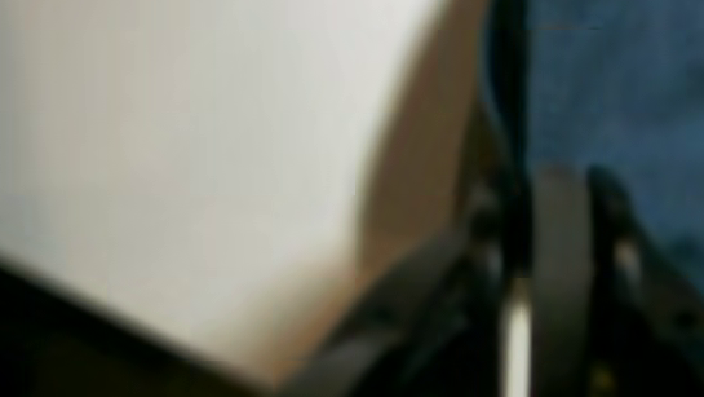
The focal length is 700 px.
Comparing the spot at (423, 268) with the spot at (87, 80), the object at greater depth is the spot at (87, 80).
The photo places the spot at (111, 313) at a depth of 150 mm.
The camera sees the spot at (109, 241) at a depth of 148 mm.
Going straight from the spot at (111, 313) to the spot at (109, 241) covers 14 mm.
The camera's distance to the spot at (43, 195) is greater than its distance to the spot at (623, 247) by 53 mm.
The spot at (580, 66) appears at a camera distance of 138 mm.
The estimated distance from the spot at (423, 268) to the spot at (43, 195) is 82 mm.
